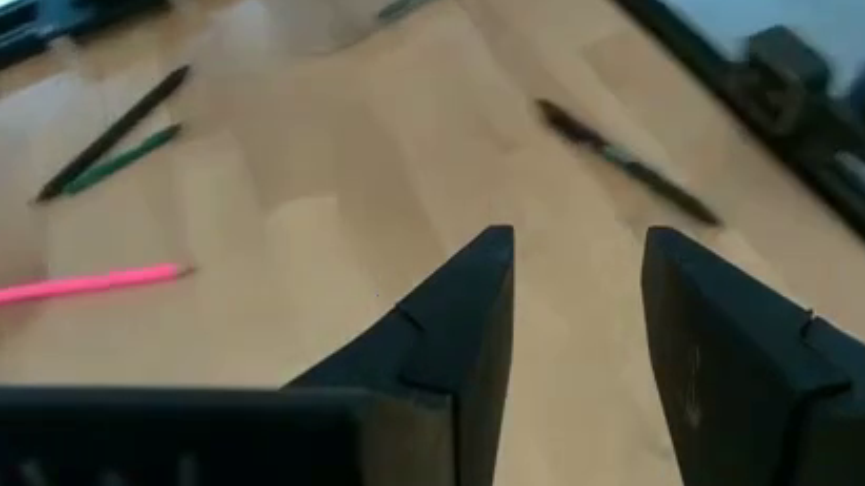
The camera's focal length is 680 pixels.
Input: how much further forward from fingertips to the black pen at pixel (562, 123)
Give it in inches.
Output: 13 inches
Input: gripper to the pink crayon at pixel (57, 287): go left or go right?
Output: left
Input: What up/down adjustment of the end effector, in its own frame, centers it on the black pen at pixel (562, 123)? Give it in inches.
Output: down by 3 inches
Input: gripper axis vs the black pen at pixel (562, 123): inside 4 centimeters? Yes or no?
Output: no
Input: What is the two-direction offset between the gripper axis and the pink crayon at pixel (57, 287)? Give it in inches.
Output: left by 12 inches / down by 7 inches
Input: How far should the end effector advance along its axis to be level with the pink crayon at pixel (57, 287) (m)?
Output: 0.27 meters
